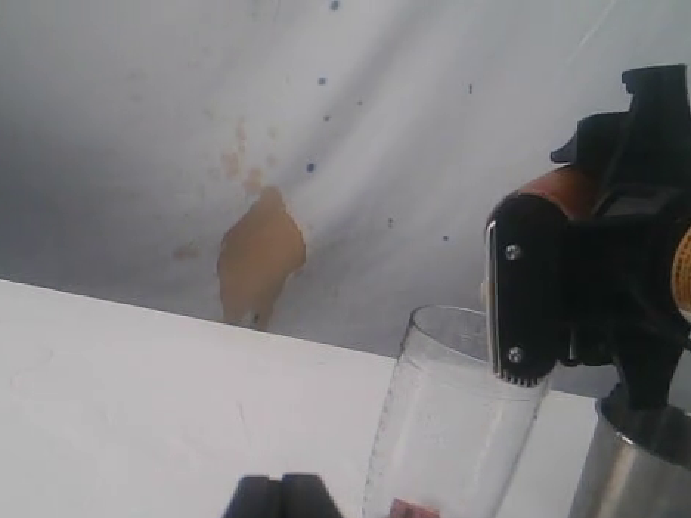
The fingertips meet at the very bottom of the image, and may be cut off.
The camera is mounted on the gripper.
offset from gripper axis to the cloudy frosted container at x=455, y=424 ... Right 99 mm, then down 118 mm.
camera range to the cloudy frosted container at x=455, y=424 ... 393 mm.
